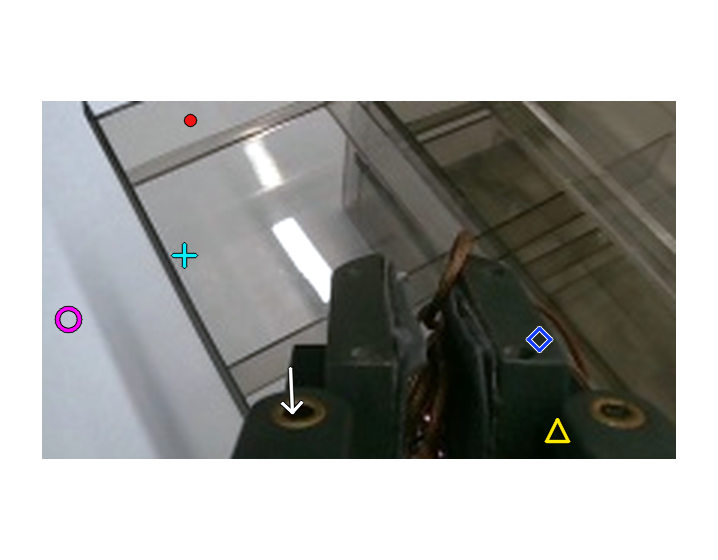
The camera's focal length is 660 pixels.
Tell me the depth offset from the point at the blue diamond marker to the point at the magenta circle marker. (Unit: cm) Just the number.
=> 15.4
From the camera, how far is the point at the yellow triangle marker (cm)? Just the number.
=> 7.3
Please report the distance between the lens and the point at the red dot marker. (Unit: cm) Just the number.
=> 17.5
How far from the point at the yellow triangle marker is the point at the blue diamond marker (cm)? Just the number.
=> 1.3
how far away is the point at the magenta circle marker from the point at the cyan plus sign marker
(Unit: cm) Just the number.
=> 4.8
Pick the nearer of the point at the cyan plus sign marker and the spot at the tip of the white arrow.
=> spot at the tip of the white arrow
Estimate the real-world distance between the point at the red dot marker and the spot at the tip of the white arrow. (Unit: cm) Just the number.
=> 12.2
